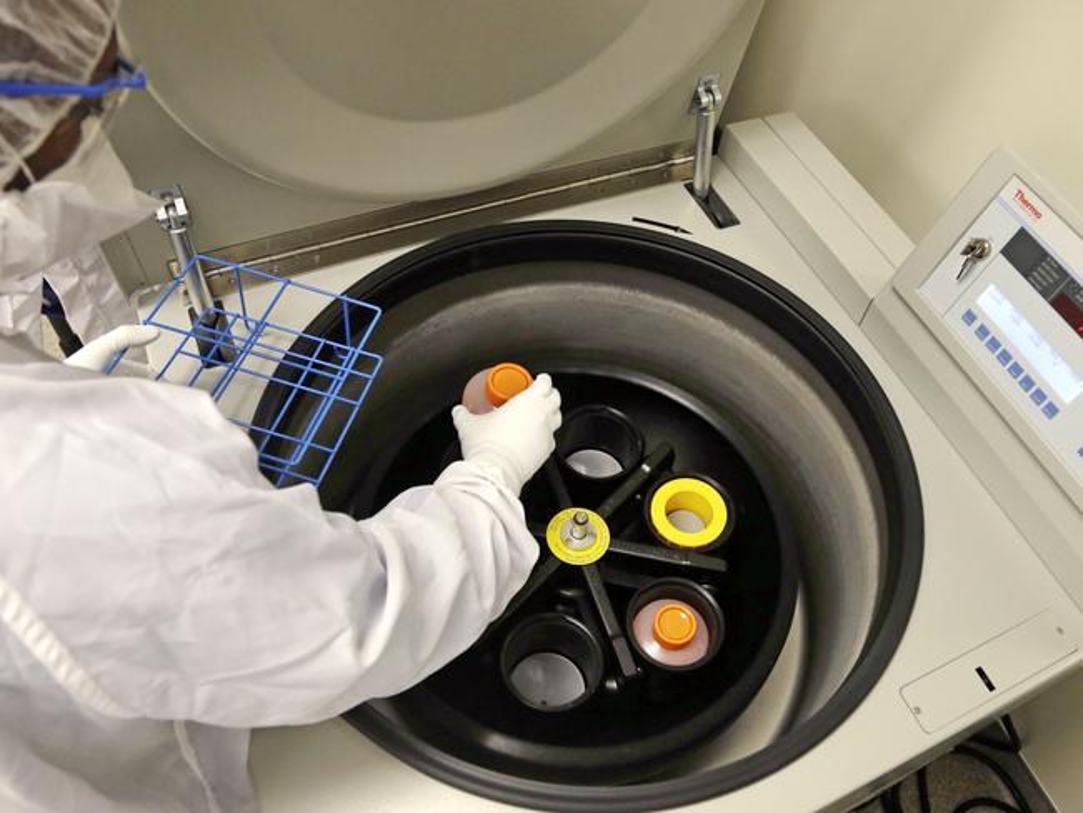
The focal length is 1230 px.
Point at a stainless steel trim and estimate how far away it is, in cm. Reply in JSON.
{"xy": [450, 212], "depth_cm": 135.4}
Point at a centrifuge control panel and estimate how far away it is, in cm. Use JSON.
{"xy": [1022, 314], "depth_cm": 113.4}
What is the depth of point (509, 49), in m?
1.191
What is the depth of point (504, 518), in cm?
107.2
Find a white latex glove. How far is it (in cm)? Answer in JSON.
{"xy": [512, 433], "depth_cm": 117.7}
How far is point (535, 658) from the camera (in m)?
1.317
